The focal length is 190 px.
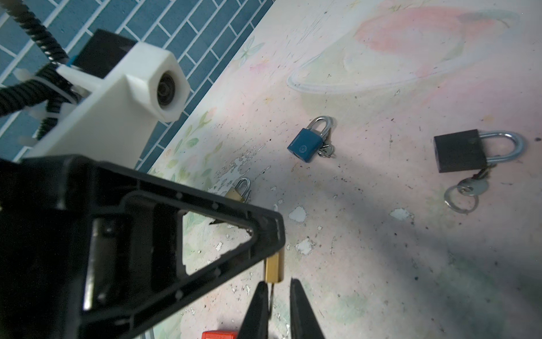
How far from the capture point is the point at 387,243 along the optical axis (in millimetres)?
163

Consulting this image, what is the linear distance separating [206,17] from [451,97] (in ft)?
2.058

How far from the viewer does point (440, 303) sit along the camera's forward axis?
128 millimetres

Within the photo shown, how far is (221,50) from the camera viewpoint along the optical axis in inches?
24.86

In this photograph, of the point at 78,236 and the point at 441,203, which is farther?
the point at 441,203

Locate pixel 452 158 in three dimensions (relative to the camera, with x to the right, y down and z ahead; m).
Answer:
(0.149, -0.009, 0.156)

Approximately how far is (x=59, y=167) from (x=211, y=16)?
665 millimetres

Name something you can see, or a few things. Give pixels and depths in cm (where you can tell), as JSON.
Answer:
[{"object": "thin key", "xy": [272, 292]}, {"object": "blue padlock", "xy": [305, 145], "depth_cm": 25.1}]

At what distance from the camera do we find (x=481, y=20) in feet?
0.685

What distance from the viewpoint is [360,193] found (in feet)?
0.642

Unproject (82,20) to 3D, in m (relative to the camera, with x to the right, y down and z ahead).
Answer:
(-0.407, -0.299, 0.450)

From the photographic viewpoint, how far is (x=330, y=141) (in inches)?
9.74

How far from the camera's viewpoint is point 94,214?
0.234ft

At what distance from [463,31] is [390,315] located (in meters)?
0.283

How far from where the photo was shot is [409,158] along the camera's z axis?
185mm

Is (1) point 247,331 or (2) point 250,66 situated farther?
(2) point 250,66

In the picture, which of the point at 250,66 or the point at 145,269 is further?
the point at 250,66

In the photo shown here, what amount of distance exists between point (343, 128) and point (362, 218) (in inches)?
4.35
